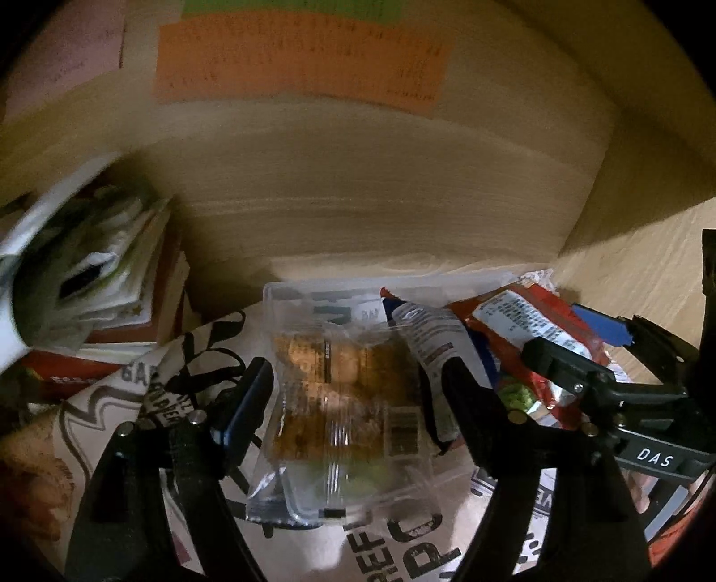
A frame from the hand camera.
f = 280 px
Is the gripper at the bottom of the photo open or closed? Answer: The gripper is open, with its two black fingers apart.
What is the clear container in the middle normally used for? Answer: It is normally used for holding and protecting food.
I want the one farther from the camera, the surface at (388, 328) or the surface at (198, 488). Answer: the surface at (388, 328)
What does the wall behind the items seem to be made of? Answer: It seems to be made of light-coloured wood.
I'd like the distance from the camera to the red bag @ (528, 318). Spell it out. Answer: fourteen centimetres
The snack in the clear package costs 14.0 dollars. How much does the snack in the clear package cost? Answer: It costs 14.0 dollars.
